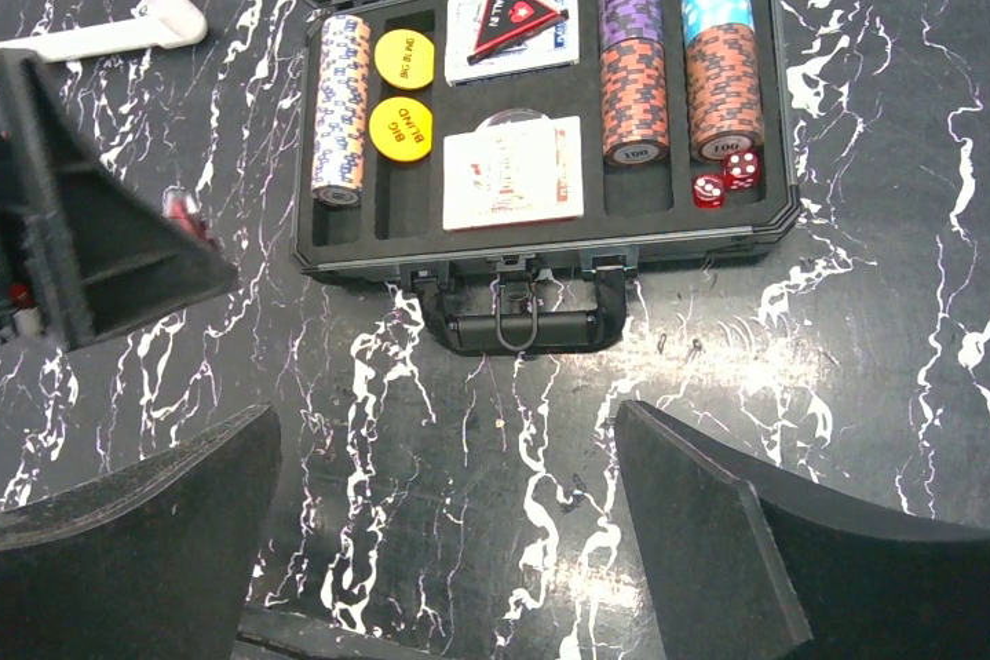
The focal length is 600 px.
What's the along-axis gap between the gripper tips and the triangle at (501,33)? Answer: about 0.319 m
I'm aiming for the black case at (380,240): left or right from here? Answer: left
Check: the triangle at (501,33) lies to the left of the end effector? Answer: no
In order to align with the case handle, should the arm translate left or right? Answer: right
